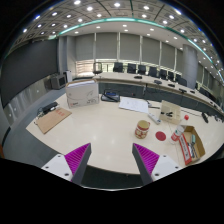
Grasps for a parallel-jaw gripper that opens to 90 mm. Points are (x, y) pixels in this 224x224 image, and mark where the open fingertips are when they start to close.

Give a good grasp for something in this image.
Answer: [[136, 125], [149, 130]]

